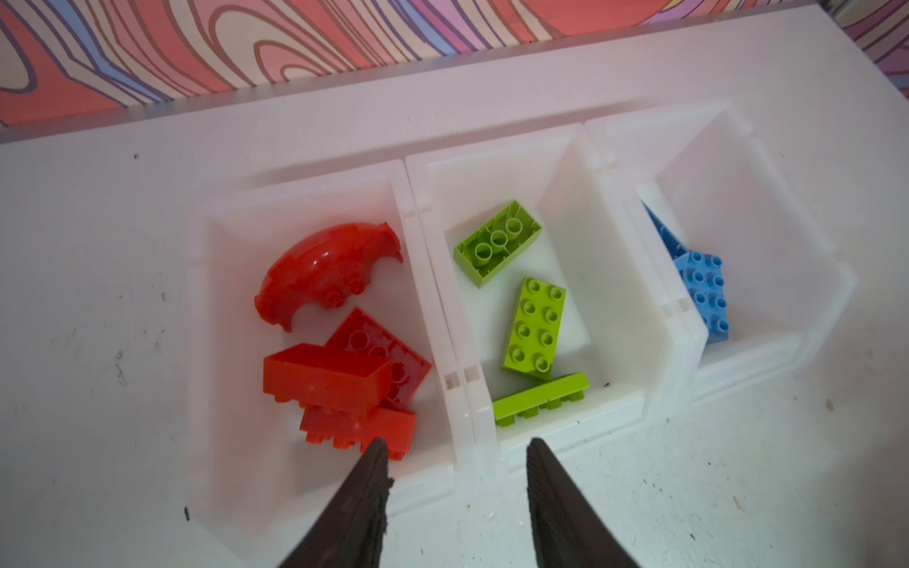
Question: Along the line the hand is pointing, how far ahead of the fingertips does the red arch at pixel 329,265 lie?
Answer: ~4.5 inches

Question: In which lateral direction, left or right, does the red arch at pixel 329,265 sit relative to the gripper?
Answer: left

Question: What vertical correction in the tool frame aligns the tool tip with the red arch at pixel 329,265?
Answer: up 0.3 inches

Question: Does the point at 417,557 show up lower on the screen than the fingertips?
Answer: yes

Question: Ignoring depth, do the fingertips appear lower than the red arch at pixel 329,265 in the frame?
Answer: yes

